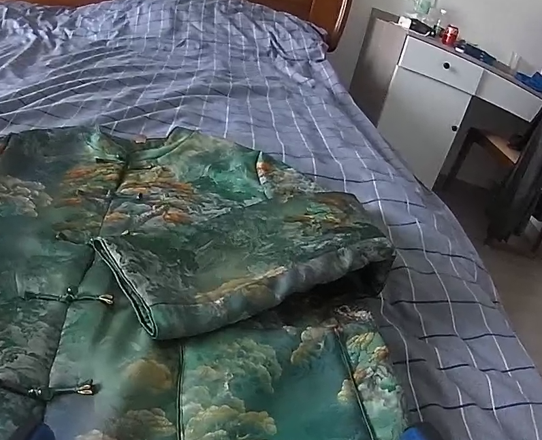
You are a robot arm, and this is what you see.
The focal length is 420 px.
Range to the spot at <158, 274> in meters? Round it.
0.33
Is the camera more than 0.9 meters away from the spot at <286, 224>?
No
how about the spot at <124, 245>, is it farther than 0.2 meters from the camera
Yes
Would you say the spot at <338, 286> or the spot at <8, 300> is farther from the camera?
spot at <338, 286>
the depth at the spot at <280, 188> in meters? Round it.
0.56
